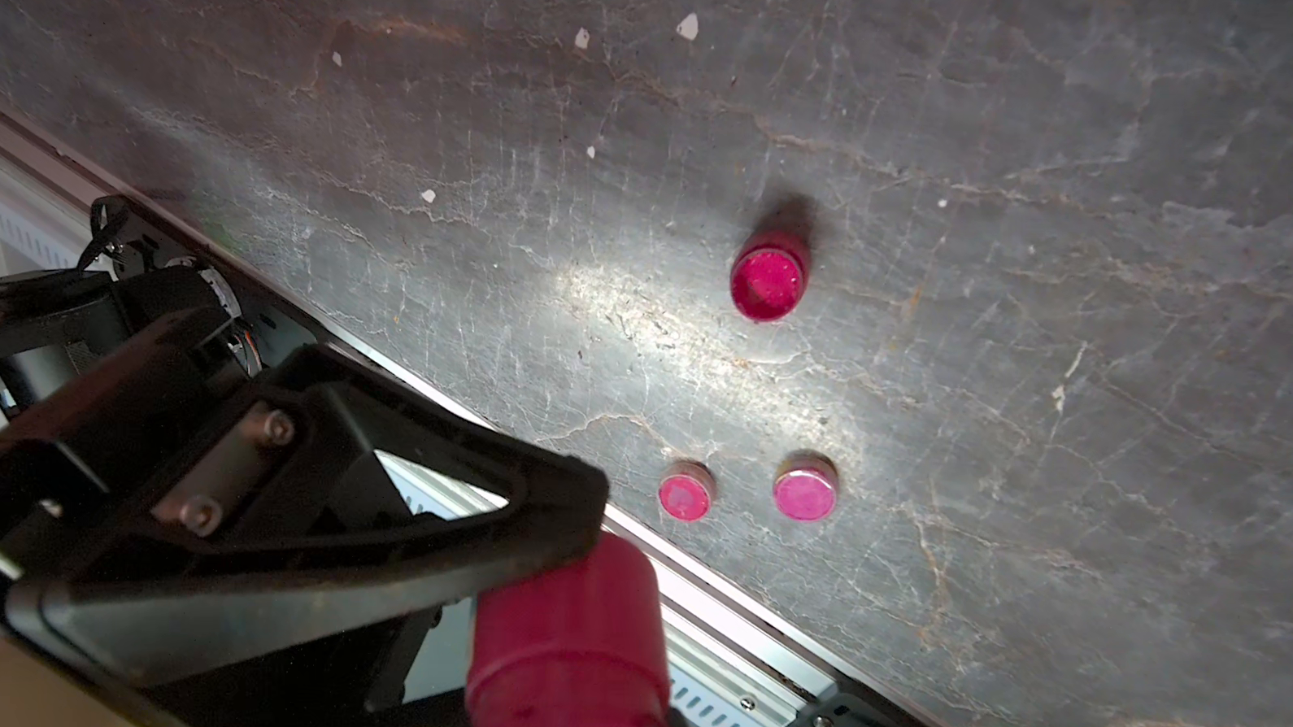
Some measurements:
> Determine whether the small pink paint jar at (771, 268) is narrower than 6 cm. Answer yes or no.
yes
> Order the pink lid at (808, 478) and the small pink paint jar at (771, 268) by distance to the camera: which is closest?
small pink paint jar
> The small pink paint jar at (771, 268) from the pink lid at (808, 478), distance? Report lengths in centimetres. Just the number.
11.3
